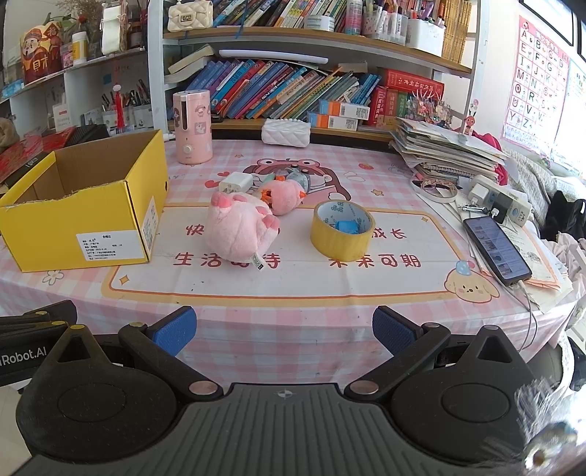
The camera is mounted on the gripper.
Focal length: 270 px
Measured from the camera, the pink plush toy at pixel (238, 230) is 29.2 cm away.
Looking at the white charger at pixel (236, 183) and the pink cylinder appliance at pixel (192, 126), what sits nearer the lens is the white charger.
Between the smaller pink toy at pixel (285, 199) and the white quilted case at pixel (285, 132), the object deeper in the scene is the white quilted case.
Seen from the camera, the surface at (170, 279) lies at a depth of 30.4 cm.
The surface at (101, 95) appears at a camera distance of 82.4 cm.
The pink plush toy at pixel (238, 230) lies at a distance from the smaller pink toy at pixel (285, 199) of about 13.2 cm.
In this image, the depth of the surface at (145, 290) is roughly 28.8 cm.
